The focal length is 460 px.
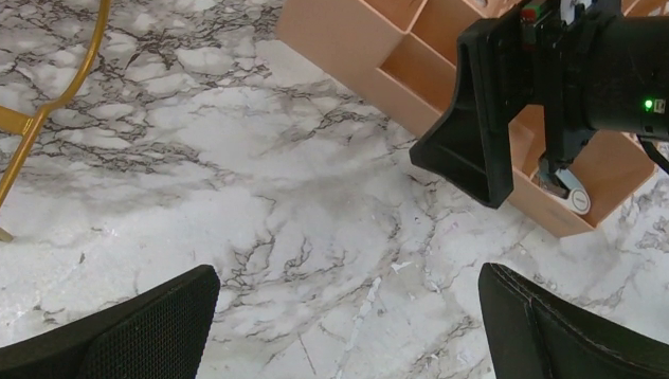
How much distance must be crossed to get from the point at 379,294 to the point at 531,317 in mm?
258

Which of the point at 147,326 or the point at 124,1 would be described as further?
the point at 124,1

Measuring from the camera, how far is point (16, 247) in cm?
28.3

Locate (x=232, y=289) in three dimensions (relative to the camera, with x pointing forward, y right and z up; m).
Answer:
(0.317, -0.069, -0.069)

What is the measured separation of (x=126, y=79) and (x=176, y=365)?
26.6cm

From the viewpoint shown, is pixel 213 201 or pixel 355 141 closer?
pixel 213 201

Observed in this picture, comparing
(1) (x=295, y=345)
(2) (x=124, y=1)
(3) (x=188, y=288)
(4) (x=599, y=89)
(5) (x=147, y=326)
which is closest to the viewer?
(5) (x=147, y=326)

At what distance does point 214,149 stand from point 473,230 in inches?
8.92

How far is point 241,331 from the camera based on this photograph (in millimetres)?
311

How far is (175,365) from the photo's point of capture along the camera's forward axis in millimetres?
116

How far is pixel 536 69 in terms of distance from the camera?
223 millimetres

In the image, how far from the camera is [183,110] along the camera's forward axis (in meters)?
0.339

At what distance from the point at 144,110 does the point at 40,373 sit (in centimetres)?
28.6

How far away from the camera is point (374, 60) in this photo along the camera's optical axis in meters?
0.349

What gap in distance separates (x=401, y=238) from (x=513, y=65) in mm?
186

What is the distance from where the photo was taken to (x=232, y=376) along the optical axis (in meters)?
0.301

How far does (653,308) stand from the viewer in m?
0.450

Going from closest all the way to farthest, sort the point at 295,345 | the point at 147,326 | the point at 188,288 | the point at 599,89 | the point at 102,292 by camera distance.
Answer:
the point at 147,326 → the point at 188,288 → the point at 599,89 → the point at 102,292 → the point at 295,345

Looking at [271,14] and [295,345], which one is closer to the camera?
[295,345]

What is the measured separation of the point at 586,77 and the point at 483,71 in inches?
2.19

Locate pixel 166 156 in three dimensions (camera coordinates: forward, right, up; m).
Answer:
(0.326, -0.115, 0.022)

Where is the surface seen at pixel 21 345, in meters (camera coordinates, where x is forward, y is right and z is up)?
(0.086, -0.057, -0.029)

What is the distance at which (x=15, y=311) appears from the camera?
0.274 meters
